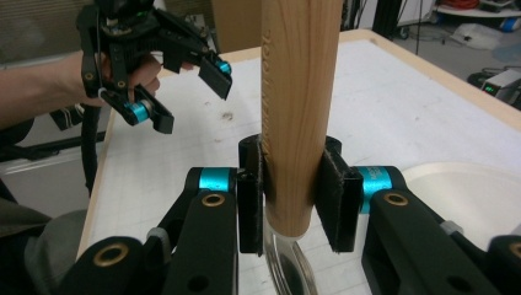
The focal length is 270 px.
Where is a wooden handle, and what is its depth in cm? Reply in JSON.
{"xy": [301, 21], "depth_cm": 6.8}
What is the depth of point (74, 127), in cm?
151.2
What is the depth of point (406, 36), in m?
2.185
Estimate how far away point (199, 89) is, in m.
0.461
